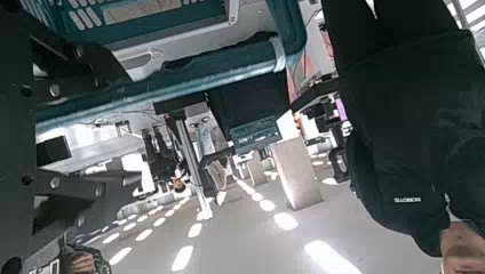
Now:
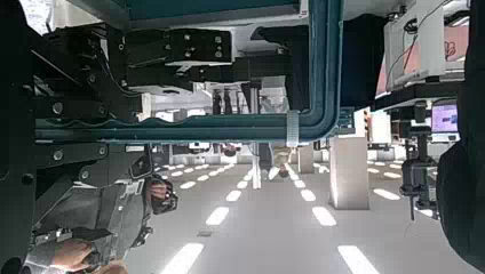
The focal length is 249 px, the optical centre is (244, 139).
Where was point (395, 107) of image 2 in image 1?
[307, 108]
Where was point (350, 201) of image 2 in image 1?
[305, 198]
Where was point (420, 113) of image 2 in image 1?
[327, 107]
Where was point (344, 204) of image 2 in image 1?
[301, 203]
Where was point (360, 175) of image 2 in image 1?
[306, 171]
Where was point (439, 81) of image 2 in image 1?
[332, 78]
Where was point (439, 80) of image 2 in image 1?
[332, 77]
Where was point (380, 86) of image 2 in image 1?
[291, 92]
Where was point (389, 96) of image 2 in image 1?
[300, 99]
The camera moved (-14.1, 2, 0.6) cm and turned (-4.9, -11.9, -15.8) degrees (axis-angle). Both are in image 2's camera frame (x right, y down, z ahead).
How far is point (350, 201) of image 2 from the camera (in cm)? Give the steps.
In image 1: (305, 198)
Lens distortion: small
With the camera's turn undone = (305, 198) rotated by (4.9, 11.9, 15.8) degrees = (344, 202)
Disparity in x = 344 − 350 = -6 px, too small to triangulate
Depth ≈ 596.0 cm
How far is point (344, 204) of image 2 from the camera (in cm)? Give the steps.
In image 1: (301, 203)
Lens distortion: small
With the camera's turn undone = (301, 203) rotated by (4.9, 11.9, 15.8) degrees = (338, 205)
Disparity in x = 338 − 344 = -6 px, too small to triangulate
Depth ≈ 597.8 cm
